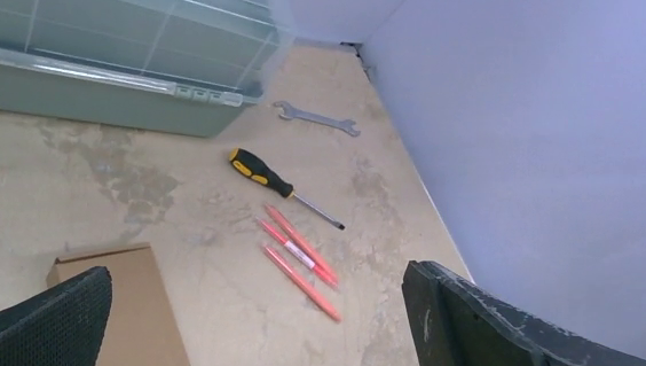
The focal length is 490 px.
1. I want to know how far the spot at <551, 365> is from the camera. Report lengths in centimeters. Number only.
8.0
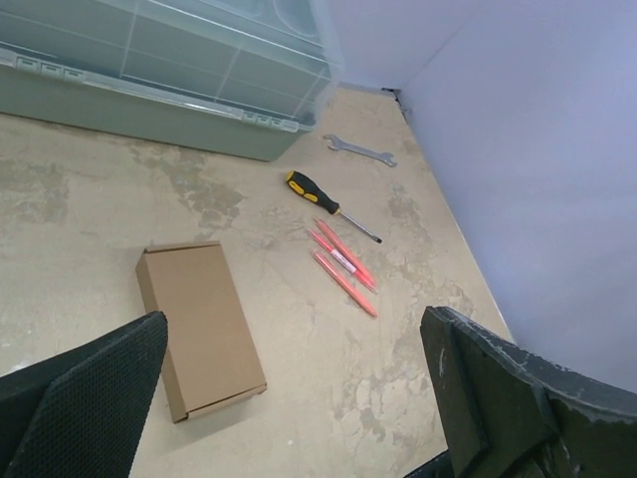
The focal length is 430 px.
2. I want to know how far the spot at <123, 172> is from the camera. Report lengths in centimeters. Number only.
54.8
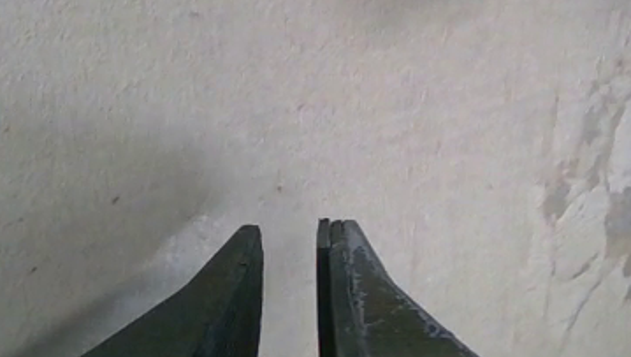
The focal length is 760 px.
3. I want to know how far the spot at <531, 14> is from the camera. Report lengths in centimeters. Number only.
22.8
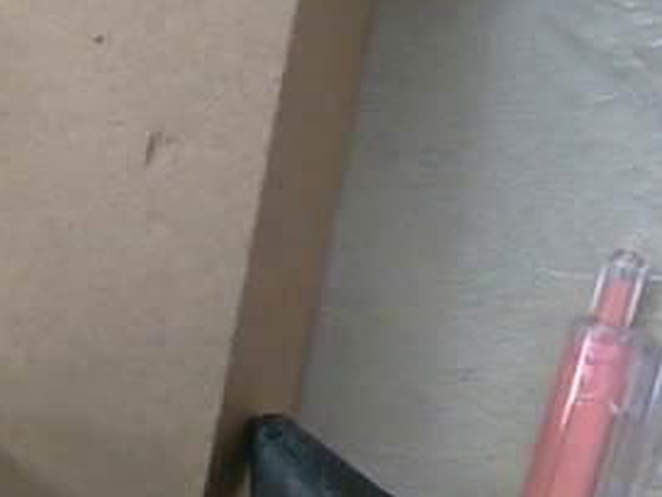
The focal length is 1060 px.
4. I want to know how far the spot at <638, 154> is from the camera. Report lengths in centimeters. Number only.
17.5
